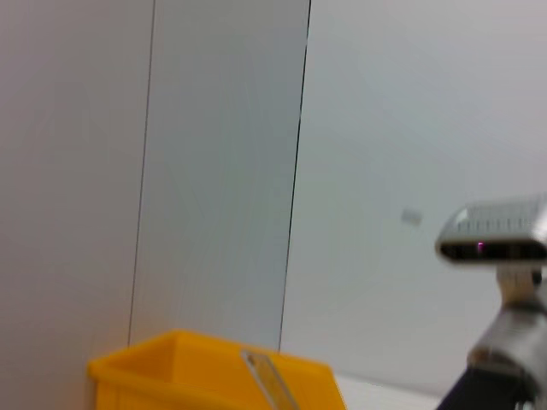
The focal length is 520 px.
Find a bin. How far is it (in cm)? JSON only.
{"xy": [214, 376], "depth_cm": 56.0}
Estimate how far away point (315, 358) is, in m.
0.866
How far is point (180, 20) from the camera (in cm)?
54.8
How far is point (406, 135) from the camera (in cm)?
80.8
